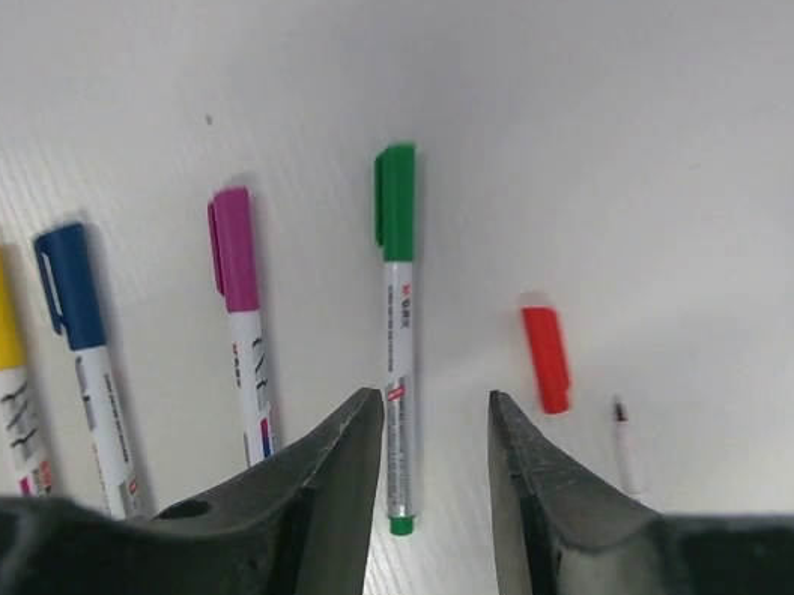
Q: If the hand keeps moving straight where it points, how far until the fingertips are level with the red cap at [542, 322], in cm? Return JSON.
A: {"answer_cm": 6.2}
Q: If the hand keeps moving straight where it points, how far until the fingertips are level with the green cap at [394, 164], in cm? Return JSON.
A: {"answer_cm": 9.5}
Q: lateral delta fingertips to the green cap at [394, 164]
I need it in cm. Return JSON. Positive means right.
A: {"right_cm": -2.5}
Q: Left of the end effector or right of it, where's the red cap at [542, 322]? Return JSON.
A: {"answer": "right"}
